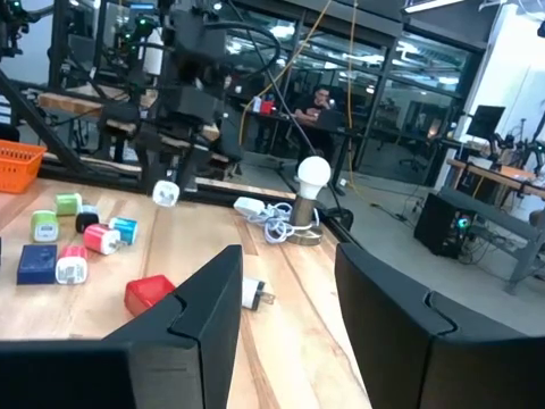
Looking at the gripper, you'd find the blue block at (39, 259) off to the left in this shot.
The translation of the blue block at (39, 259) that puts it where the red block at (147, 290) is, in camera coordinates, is 127 millimetres to the right, 28 millimetres down and 22 millimetres back.
